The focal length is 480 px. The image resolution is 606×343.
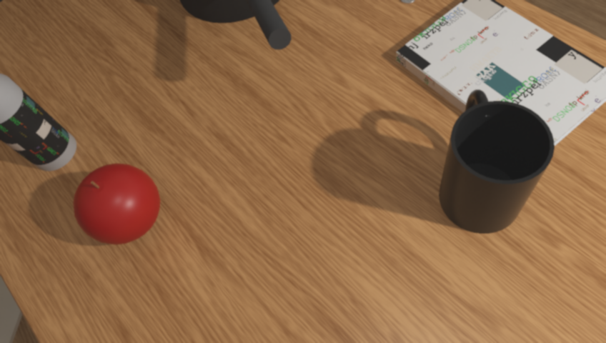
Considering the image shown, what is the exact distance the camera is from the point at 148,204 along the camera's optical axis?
45.3 cm

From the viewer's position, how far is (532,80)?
48.5 cm

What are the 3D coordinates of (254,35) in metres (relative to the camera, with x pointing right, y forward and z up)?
(-0.061, 0.598, 0.171)

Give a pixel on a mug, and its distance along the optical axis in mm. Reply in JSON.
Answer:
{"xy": [494, 154], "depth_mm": 443}

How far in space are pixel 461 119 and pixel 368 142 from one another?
135 millimetres

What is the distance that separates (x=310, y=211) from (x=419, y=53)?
8.40 inches

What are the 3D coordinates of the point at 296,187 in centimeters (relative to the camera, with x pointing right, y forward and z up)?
(-0.7, 48.8, -1.6)

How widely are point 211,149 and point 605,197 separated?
0.390m

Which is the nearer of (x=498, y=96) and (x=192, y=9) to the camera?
(x=498, y=96)

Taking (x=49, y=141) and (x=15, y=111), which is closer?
(x=15, y=111)

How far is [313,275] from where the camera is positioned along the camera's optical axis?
44.2 cm

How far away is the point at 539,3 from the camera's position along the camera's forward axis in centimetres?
162.9

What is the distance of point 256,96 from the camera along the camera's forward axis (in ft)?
1.812

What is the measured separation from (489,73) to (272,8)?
234 millimetres

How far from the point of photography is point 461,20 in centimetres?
53.6

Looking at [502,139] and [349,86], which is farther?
[349,86]

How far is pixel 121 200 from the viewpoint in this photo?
0.435 m

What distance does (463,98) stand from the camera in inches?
19.19
